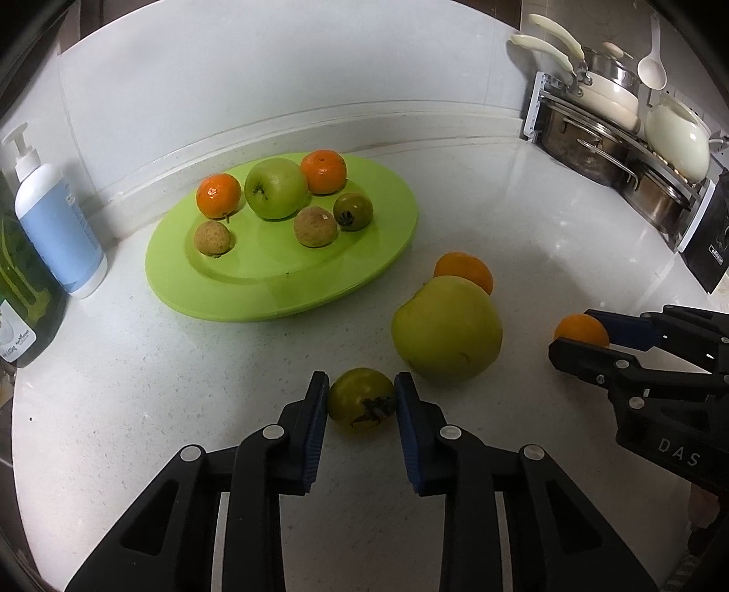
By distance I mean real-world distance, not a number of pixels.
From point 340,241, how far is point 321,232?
21 mm

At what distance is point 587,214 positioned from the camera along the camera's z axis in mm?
263

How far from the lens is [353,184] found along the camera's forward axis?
237 mm

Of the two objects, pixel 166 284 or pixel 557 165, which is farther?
pixel 557 165

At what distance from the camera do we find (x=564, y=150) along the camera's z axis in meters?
0.36

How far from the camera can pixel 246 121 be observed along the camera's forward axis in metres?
0.24

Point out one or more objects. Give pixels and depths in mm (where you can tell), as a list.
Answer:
- big yellow-green fruit (447, 334): 106 mm
- green plate (255, 291): 156 mm
- blue pump bottle (57, 227)
- pot rack (614, 132)
- small green fruit (359, 399): 103 mm
- white counter (136, 410): 118 mm

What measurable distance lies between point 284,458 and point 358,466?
54mm

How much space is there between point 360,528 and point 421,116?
0.44 meters

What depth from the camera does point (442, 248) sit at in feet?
0.66

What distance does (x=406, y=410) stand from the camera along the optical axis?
90 millimetres

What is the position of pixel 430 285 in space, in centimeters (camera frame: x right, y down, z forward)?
(3.0, -1.0, 11.7)

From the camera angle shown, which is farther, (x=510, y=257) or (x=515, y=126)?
(x=515, y=126)

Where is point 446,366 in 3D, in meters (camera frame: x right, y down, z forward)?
(0.035, 0.023, 0.108)

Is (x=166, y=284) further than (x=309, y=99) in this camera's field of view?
No

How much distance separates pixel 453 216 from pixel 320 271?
0.444 ft

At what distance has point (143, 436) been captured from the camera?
4.31 inches

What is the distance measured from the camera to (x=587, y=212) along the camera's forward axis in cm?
26.6
